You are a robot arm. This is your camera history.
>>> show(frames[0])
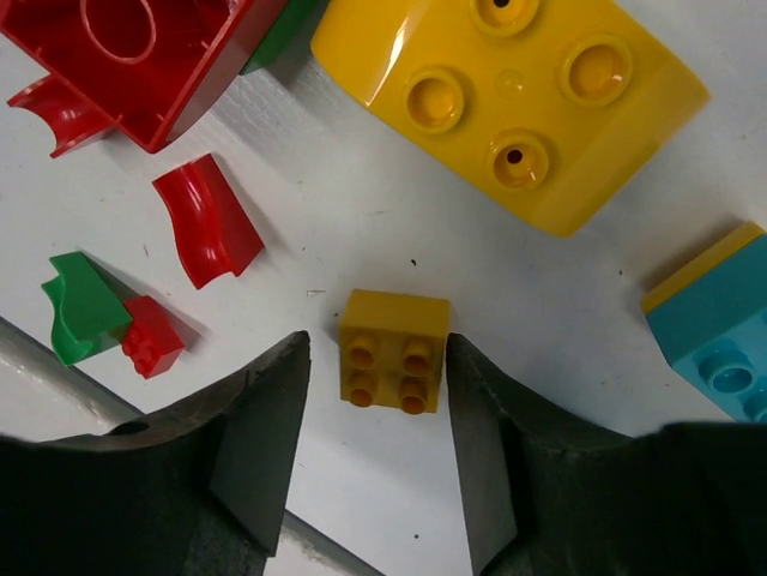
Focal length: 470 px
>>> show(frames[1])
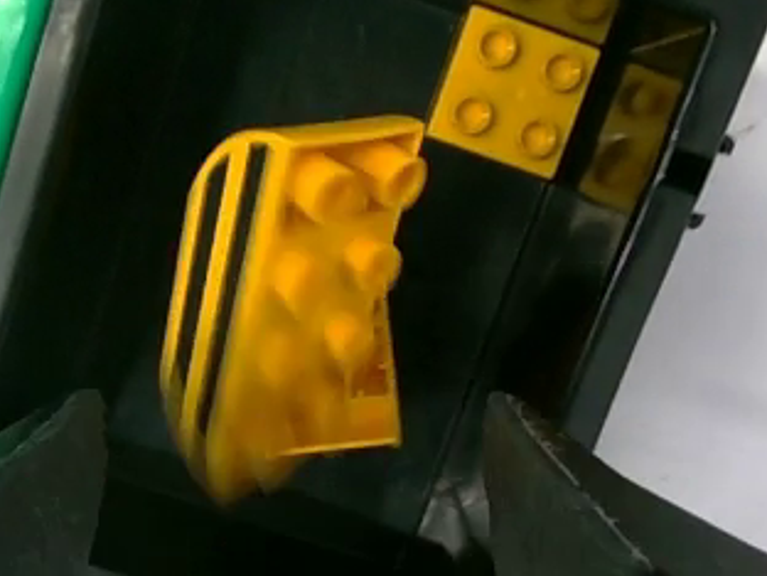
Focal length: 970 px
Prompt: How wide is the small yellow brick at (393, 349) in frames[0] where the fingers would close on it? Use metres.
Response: 0.030 m

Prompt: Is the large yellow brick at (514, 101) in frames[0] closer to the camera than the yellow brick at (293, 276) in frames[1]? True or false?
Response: true

